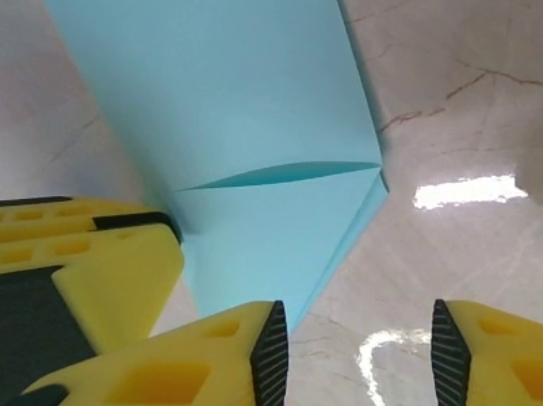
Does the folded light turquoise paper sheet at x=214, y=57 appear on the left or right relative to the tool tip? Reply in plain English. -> The folded light turquoise paper sheet at x=214, y=57? left.
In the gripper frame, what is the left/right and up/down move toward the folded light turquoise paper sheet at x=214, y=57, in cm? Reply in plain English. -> You'd move 3.5 cm left and 3.0 cm up.
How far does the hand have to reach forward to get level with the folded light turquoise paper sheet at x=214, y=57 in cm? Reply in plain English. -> 5.7 cm in the pointing direction.
